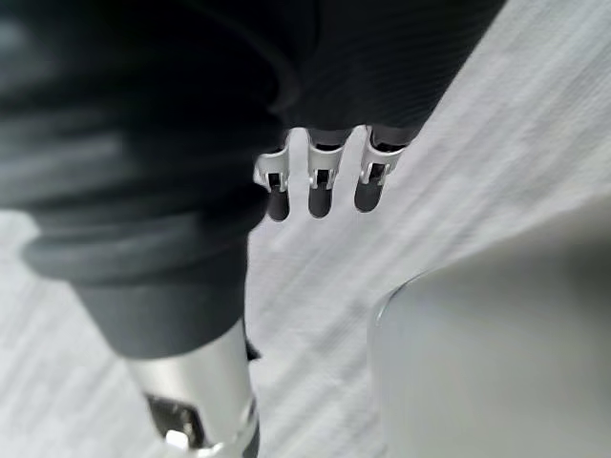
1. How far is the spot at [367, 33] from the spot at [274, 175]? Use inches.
about 3.7 in
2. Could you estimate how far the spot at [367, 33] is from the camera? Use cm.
about 5.6 cm
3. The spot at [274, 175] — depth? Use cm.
about 14.6 cm
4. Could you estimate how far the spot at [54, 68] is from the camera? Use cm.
about 3.6 cm
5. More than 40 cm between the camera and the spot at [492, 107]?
yes
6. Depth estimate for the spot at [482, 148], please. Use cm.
about 55.1 cm
